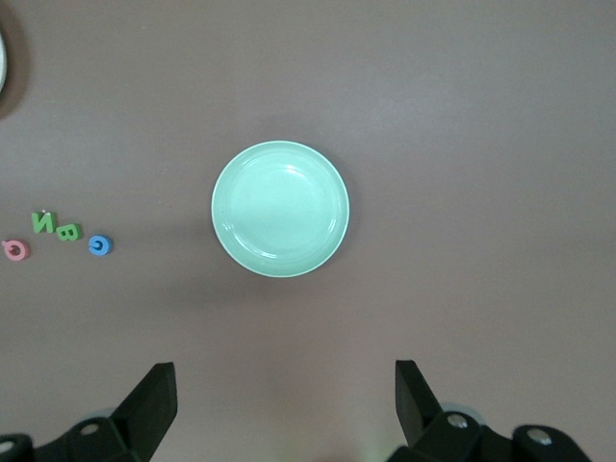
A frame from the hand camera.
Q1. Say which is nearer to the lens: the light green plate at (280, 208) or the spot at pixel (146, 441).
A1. The spot at pixel (146, 441).

